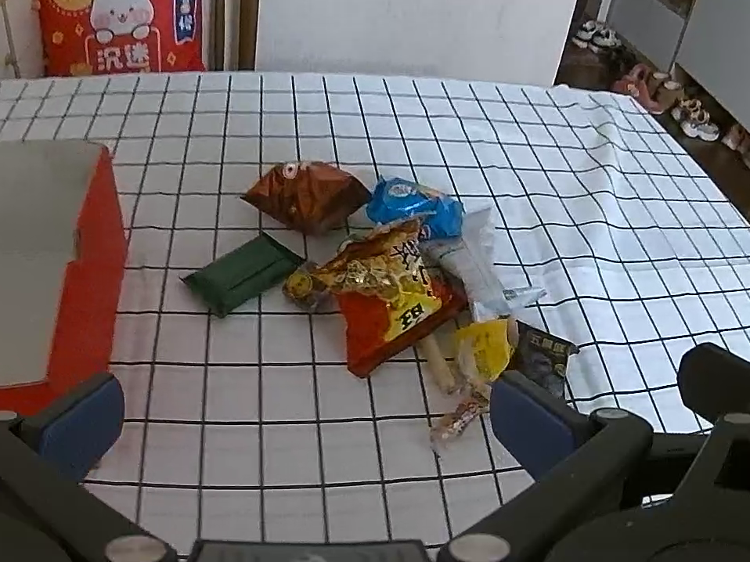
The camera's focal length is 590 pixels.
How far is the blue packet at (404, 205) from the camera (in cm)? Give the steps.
Physical size ≈ 8.1 cm
Opposite edges: (372, 194), (462, 226)
Size in the image = sqrt((462 - 372)^2 + (226 - 194)^2) = 96 px
Distance = focal length * physical size / size in the image = 590 * 8.1 / 96 = 49.8 cm
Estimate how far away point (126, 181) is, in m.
0.551
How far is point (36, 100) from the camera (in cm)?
65.3
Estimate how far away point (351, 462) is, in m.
0.359
